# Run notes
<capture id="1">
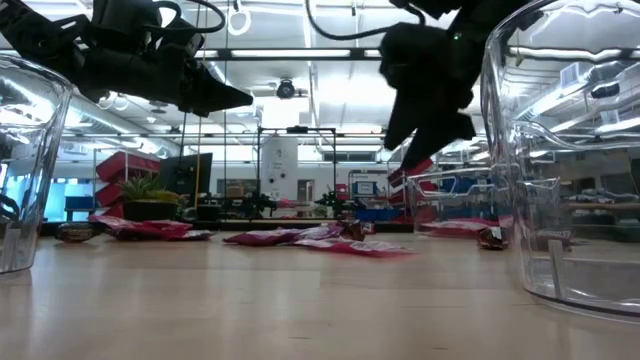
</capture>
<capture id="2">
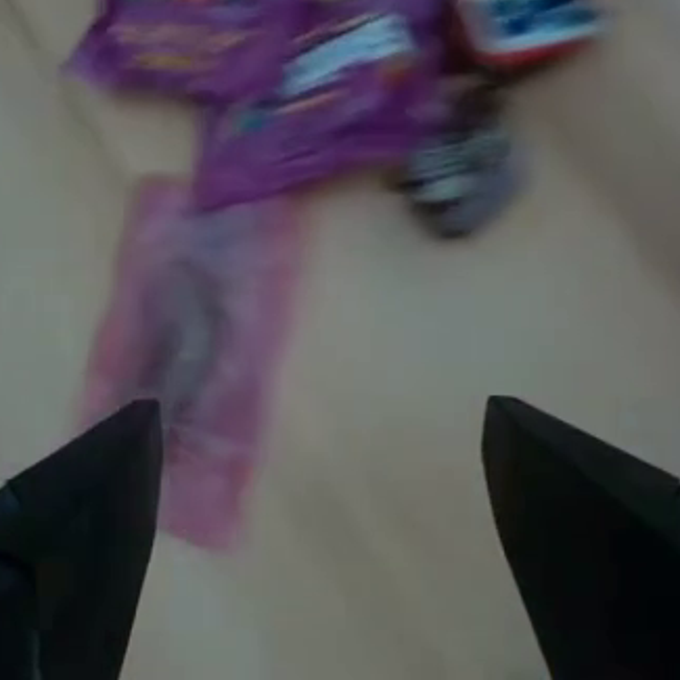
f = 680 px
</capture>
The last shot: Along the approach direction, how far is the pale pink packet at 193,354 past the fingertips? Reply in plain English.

About 0.104 m along the axis.

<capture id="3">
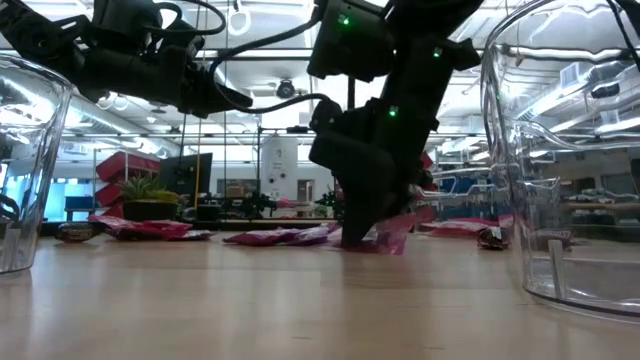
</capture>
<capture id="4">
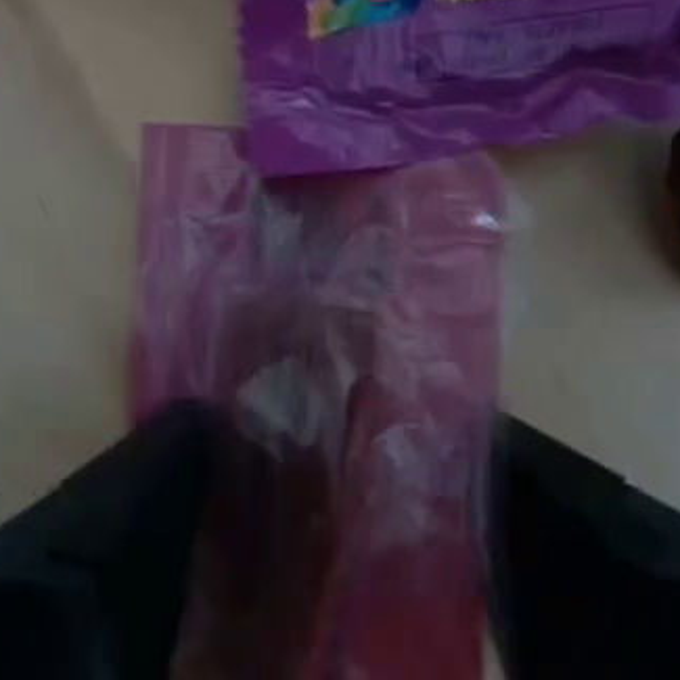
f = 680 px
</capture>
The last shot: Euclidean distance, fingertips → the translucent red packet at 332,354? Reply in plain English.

0.021 m from the fingertips.

